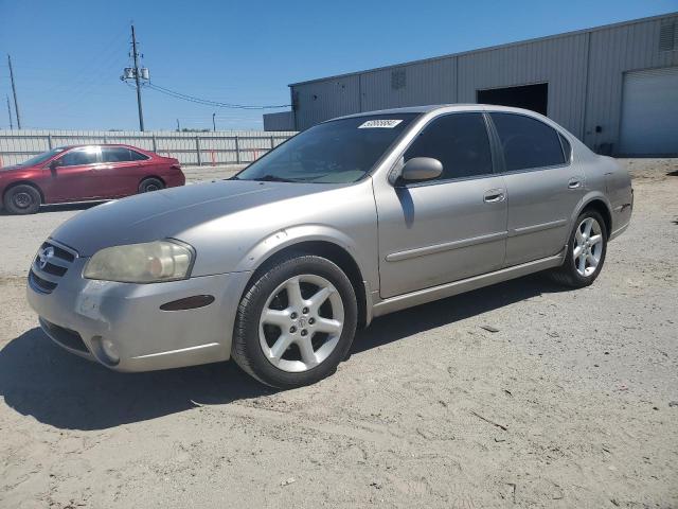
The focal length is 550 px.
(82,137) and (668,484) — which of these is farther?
(82,137)

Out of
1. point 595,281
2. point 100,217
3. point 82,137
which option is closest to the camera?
point 100,217

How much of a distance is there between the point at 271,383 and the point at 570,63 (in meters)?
28.9

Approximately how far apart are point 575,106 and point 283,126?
24.9 m

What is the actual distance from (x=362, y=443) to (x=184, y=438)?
0.85 meters

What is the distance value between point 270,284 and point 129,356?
2.54 feet

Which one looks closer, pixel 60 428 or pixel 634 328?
pixel 60 428

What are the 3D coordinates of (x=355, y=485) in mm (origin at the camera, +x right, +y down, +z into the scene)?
(67, 939, 2238)

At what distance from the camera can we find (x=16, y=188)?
11594 mm

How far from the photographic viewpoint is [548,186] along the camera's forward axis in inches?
176

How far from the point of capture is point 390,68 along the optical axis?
3612 centimetres

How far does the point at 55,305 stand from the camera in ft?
9.42

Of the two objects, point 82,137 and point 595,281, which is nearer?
point 595,281

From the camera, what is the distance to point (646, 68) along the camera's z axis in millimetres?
24672

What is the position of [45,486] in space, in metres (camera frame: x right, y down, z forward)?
(-1.22, 0.96, 2.27)

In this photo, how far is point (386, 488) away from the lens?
2.21 metres

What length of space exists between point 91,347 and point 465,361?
2.16 meters

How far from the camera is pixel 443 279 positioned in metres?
3.79

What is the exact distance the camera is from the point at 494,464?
7.71ft

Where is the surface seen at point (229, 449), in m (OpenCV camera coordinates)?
(-0.50, 0.89, 2.53)

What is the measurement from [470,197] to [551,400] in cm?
153

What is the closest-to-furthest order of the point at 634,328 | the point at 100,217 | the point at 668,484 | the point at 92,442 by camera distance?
the point at 668,484 < the point at 92,442 < the point at 100,217 < the point at 634,328

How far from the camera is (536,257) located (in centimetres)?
449
